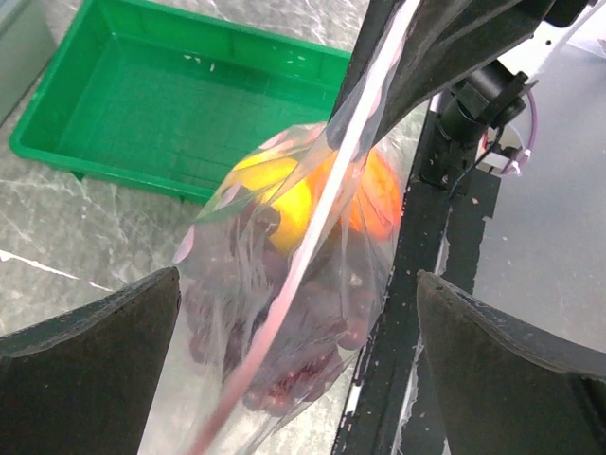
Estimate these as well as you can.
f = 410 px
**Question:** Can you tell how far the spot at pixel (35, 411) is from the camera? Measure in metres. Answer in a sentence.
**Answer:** In camera coordinates, the spot at pixel (35, 411) has a depth of 0.073m.

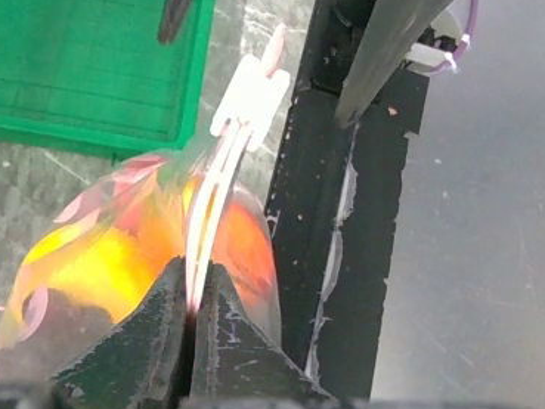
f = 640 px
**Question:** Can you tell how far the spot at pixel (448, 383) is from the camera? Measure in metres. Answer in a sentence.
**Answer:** In camera coordinates, the spot at pixel (448, 383) has a depth of 0.539m.

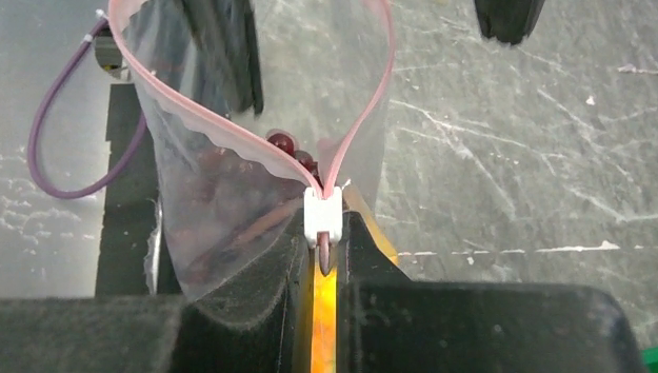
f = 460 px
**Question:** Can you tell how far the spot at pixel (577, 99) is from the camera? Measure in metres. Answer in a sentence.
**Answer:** In camera coordinates, the spot at pixel (577, 99) has a depth of 0.543m.

